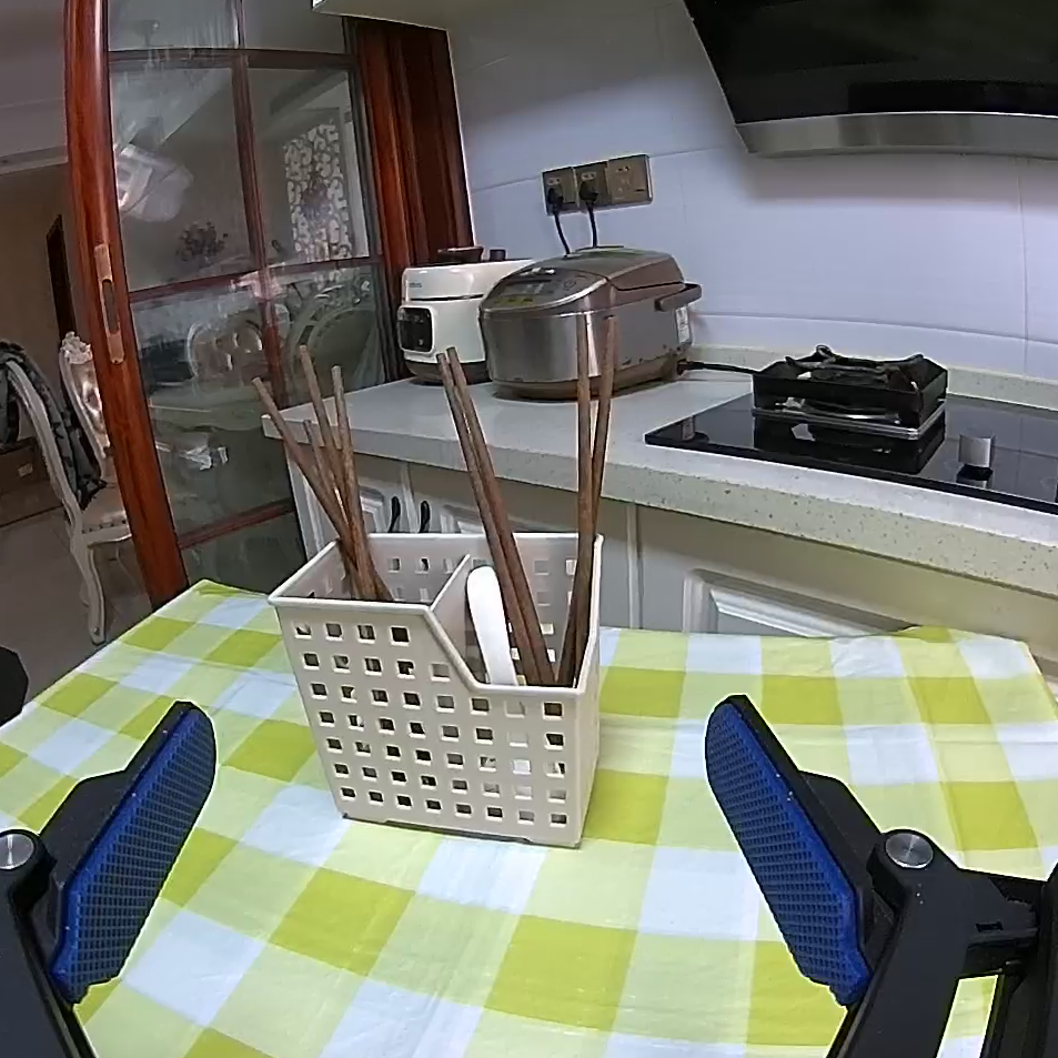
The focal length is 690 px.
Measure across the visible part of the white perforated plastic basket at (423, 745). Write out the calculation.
Actual size ≈ 16.1 cm
Opposite edges: (432, 828), (436, 535)
Size in pixels = √((436 - 432)² + (828 - 535)²) = 293 px
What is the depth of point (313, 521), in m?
1.250
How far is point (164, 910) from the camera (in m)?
0.304
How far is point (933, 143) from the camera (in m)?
0.670
